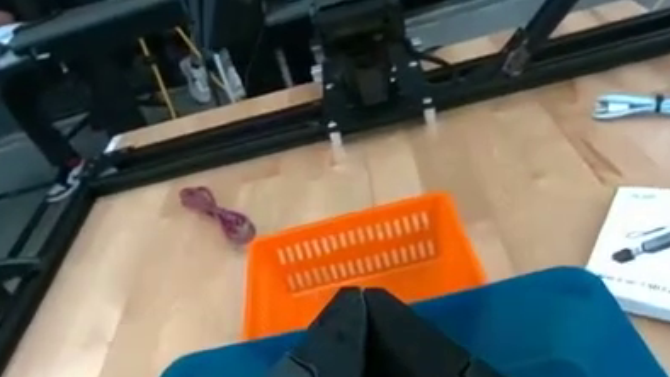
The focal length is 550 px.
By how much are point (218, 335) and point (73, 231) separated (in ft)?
0.932

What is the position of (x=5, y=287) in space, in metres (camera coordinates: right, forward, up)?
(-0.337, 0.540, -0.101)

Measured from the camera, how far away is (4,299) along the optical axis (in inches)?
21.09

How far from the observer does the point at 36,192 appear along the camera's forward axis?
2.875 m

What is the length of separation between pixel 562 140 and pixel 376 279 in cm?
23.5

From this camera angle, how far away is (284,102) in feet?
2.443

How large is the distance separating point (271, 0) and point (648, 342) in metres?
0.795

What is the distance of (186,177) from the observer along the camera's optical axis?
2.169 ft

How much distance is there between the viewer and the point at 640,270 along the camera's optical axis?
35.7 centimetres

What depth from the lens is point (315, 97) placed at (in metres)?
0.725

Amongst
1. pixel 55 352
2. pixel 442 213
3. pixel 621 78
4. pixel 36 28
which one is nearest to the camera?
pixel 442 213

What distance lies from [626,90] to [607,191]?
17.4cm

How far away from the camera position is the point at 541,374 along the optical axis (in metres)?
0.327

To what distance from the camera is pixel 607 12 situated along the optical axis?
717mm

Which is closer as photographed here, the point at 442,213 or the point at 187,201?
the point at 442,213

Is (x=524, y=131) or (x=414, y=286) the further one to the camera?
(x=524, y=131)

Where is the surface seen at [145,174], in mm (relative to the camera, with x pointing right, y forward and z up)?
(-233, 667, 17)

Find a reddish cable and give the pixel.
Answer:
[218,214]
